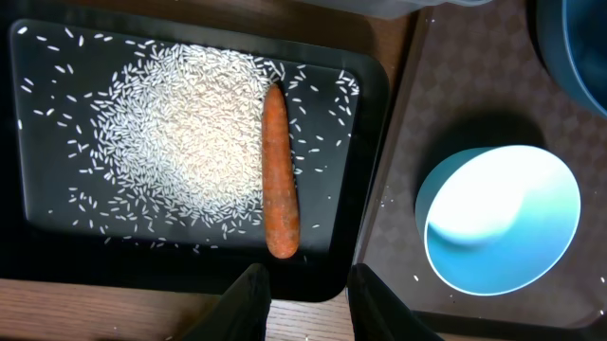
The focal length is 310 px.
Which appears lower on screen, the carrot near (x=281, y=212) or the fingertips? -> the fingertips
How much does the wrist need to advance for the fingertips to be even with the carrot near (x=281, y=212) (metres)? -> 0.122
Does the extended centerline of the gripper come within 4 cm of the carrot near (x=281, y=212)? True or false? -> false
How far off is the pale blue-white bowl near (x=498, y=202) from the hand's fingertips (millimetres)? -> 239
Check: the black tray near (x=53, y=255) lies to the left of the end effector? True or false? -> true
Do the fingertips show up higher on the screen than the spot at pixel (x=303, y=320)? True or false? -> true
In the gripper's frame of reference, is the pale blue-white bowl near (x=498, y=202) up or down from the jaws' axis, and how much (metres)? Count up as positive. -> -0.069
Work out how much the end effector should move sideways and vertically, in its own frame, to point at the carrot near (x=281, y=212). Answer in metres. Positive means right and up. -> (-0.018, -0.057)
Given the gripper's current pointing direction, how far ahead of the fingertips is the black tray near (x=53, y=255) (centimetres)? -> 11.8
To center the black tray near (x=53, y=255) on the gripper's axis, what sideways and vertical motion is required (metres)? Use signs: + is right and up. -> (-0.202, -0.096)
